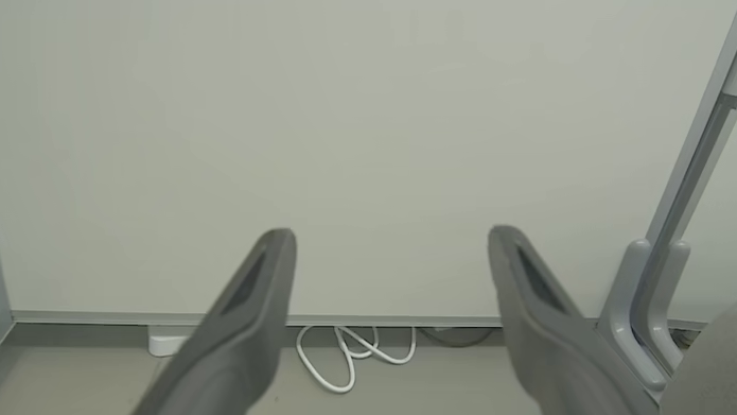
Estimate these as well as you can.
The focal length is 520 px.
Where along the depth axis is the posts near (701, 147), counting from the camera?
In this image, the depth of the posts near (701, 147) is roughly 75.2 cm.
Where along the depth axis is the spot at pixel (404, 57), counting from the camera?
In this image, the depth of the spot at pixel (404, 57) is roughly 63.9 cm.
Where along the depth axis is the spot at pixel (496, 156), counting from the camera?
In this image, the depth of the spot at pixel (496, 156) is roughly 71.5 cm.
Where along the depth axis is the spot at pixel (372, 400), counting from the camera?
In this image, the depth of the spot at pixel (372, 400) is roughly 76.7 cm.
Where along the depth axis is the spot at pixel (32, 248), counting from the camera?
In this image, the depth of the spot at pixel (32, 248) is roughly 70.2 cm.
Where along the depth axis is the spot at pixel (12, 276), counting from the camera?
In this image, the depth of the spot at pixel (12, 276) is roughly 71.7 cm.
